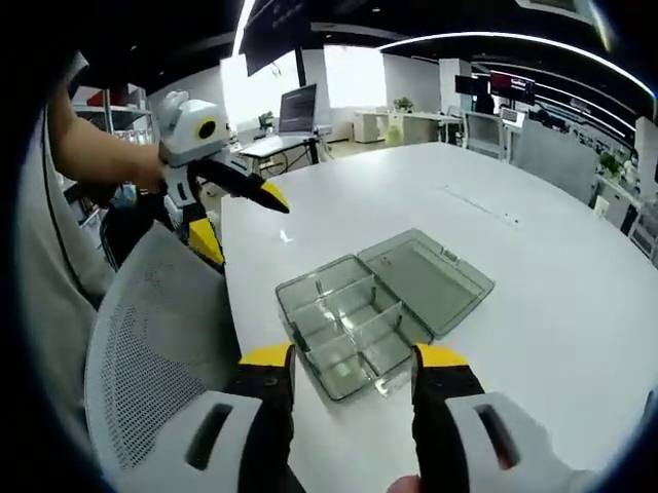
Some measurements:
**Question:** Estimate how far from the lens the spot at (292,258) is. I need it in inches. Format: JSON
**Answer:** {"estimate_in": 14.9}

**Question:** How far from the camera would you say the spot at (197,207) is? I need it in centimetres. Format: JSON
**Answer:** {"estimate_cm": 17.2}

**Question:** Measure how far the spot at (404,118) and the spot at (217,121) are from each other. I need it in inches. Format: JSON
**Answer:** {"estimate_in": 154.7}

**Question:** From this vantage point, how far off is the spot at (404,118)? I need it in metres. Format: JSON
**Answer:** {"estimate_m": 3.221}

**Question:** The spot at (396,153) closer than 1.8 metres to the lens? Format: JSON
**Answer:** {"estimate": true}

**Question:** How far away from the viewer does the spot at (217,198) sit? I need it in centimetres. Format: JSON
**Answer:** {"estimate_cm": 289.0}

